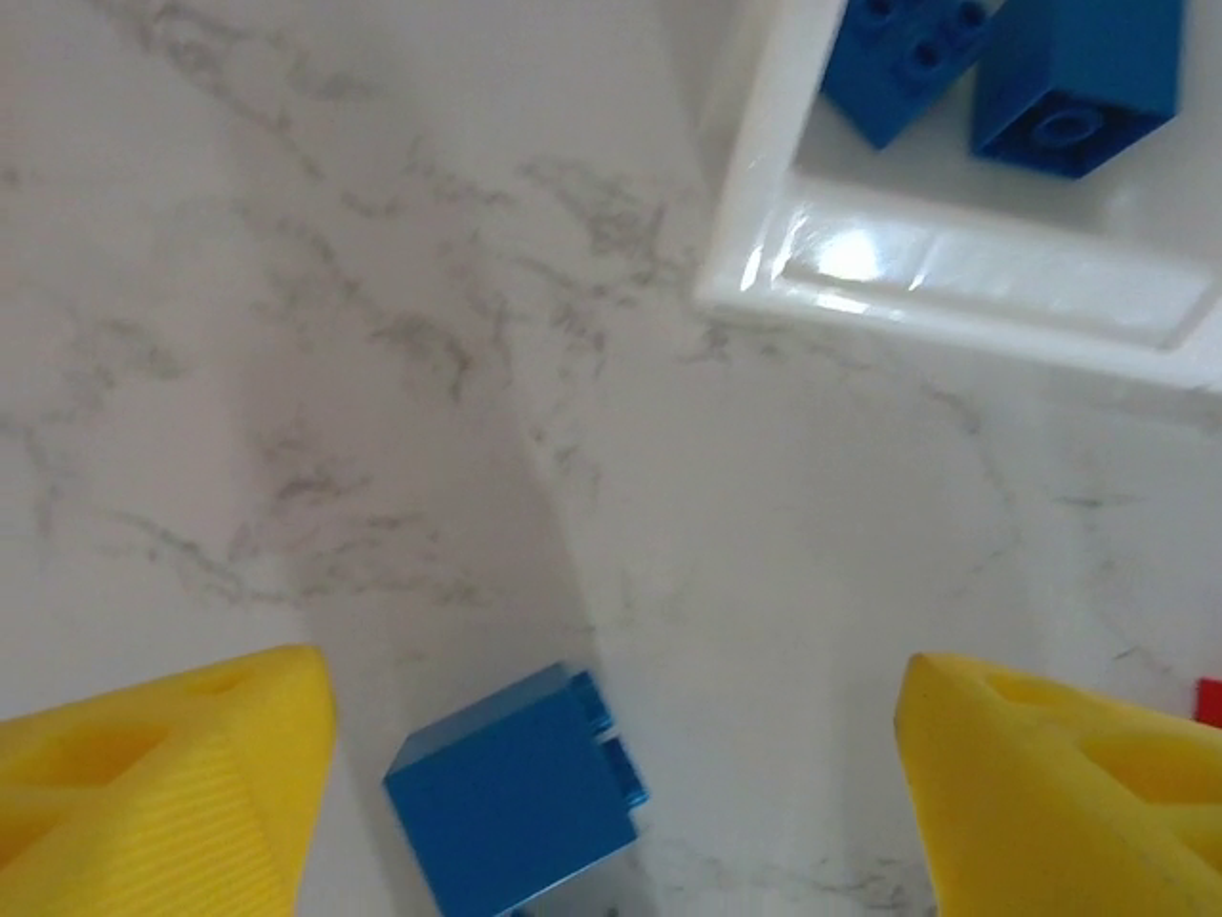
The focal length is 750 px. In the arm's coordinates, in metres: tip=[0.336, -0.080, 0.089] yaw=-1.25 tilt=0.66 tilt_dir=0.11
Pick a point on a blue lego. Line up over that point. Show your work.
Blue lego: pixel (516, 791)
Where the gripper would land: (564, 626)
Error right in the image ≈ -0.011 m
Error up in the image ≈ -0.027 m
Image right, in the arm's axes = (cos(yaw), sin(yaw)) = (cos(-1.25), sin(-1.25)) = (0.315, -0.949)
Image up, in the arm's axes = (-sin(yaw), cos(yaw)) = (0.949, 0.315)
Move = error right · image right + error up · image up = -0.011 · (0.315, -0.949) + (-0.027) · (0.949, 0.315) = (-0.029, 0.002) m
New position = tip + move = (0.336, -0.080) + (-0.029, 0.002) = (0.307, -0.078) m
Length of the move = √((-0.029)² + 0.002²) = 0.029 m
Lined up already (within 0.02 m)? 0.029 ≥ 0.02, so no
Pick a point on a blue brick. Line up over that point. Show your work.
Blue brick: pixel (902, 52)
Where the gripper would land: (564, 626)
Error right in the image ≈ 0.075 m
Error up in the image ≈ 0.134 m
Image right, in the arm's axes = (cos(yaw), sin(yaw)) = (cos(-1.25), sin(-1.25)) = (0.315, -0.949)
Image up, in the arm's axes = (-sin(yaw), cos(yaw)) = (0.949, 0.315)
Move = error right · image right + error up · image up = 0.075 · (0.315, -0.949) + 0.134 · (0.949, 0.315) = (0.151, -0.029) m
New position = tip + move = (0.336, -0.080) + (0.151, -0.029) = (0.487, -0.109) m
Length of the move = √(0.151² + (-0.029)²) = 0.154 m
Lined up already (within 0.02 m)? 0.154 ≥ 0.02, so no
